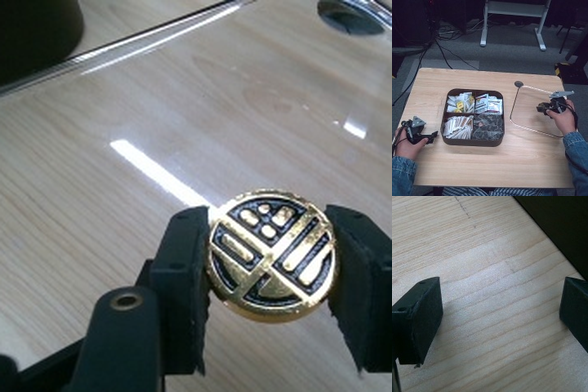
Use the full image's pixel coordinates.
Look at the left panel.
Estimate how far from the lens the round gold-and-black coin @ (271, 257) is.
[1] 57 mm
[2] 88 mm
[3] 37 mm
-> [2] 88 mm
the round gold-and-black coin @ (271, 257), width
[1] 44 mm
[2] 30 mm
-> [2] 30 mm
